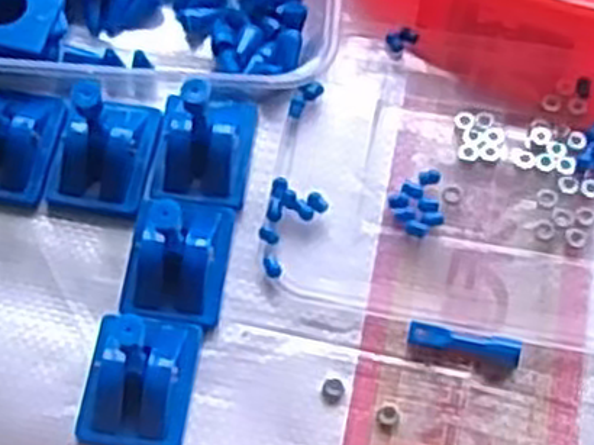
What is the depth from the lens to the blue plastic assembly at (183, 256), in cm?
35.9
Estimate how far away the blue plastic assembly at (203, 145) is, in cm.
38.1
